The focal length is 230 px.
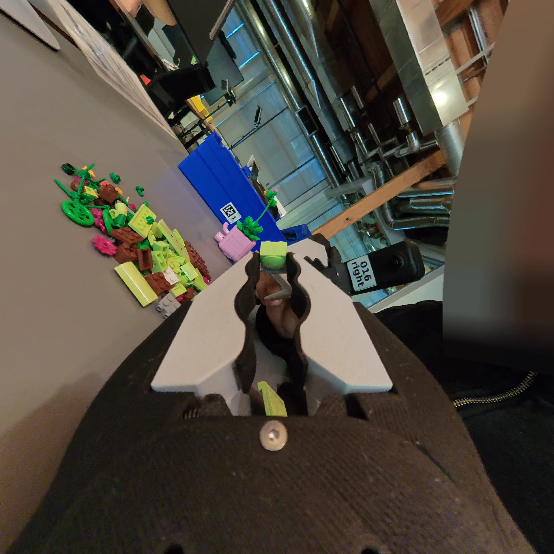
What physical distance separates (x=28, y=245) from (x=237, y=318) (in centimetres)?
11.9

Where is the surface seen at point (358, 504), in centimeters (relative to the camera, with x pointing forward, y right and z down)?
(4.1, 1.4, 4.0)

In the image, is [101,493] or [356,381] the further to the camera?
[356,381]

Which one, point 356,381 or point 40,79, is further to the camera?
point 40,79

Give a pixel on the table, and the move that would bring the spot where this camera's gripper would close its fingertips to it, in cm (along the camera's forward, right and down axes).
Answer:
(60, 299), offset (-3.7, -10.8, 2.6)

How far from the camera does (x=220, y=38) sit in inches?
175.84

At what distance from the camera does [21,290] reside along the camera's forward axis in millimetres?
103

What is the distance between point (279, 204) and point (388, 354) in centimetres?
286.0

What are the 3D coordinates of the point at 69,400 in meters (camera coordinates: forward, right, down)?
(0.096, -0.086, 0.051)

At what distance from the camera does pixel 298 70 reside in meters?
4.51

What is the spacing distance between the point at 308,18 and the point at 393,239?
3695 mm

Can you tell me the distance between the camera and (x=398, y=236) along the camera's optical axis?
413.5 cm

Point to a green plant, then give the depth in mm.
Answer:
(249,228), 396 mm

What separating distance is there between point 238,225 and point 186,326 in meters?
0.33

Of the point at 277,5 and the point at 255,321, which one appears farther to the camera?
the point at 277,5

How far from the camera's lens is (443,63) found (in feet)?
6.83

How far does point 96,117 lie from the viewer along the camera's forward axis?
0.880 feet

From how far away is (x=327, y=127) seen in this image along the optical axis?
4732mm

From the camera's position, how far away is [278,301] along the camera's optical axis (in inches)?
10.89

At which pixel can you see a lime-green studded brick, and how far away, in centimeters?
(271, 249), 14.2 centimeters

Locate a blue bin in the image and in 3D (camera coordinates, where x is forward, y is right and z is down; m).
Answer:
(215,185), at (0.489, -0.129, -0.192)
